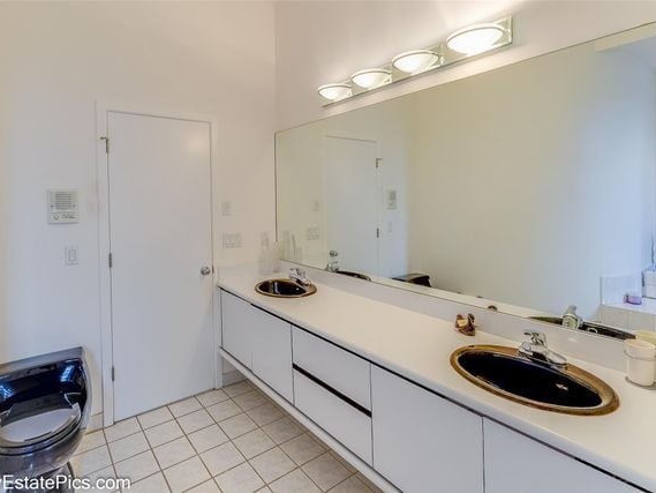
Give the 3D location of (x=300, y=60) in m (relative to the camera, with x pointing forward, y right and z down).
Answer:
(2.75, -0.22, -1.45)

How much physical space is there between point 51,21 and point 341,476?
3.08 meters

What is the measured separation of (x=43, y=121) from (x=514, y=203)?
2608 mm

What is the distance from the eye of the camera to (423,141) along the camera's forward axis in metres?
1.94

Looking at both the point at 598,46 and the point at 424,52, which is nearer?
the point at 598,46

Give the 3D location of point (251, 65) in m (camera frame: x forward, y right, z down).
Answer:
(2.90, -0.63, -1.49)

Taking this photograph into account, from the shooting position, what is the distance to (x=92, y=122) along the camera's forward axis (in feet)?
7.24

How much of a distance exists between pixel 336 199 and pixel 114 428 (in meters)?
2.16

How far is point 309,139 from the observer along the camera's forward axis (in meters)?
2.75

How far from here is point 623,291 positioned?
1.31 metres

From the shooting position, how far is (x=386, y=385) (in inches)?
54.4

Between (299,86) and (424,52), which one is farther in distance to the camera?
(299,86)

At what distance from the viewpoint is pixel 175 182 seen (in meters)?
2.54

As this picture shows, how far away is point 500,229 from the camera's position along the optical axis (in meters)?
1.65

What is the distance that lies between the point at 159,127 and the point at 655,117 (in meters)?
2.66

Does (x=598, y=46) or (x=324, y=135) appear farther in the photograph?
(x=324, y=135)

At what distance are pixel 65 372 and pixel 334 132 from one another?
2.26 meters

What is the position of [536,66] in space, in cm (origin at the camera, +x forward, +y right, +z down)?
(145, 86, -74)

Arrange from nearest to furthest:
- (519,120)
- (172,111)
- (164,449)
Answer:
1. (519,120)
2. (164,449)
3. (172,111)

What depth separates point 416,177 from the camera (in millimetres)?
2005

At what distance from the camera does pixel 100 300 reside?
2.28 m

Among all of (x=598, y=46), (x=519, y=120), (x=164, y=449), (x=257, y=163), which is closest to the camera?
(x=598, y=46)

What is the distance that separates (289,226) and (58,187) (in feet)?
5.17
